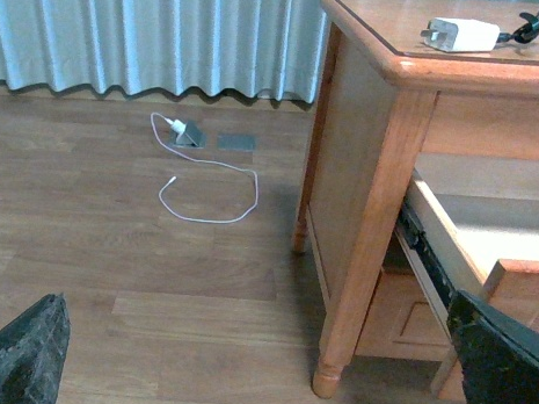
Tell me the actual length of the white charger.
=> 6.4 cm
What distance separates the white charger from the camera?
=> 39.4 cm
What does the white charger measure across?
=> 2.7 cm
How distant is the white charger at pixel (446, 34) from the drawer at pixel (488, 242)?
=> 24.4 cm
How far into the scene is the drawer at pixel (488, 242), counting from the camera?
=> 51.1 cm
